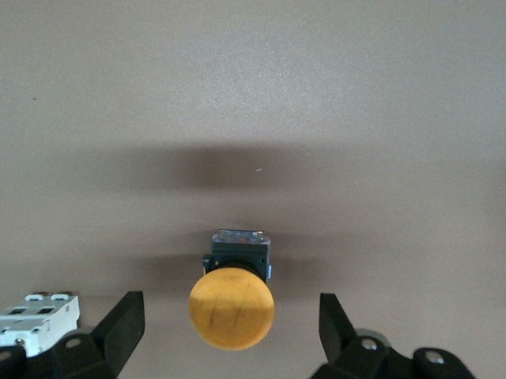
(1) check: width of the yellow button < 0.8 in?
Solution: no
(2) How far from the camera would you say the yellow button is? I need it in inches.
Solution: 5.2
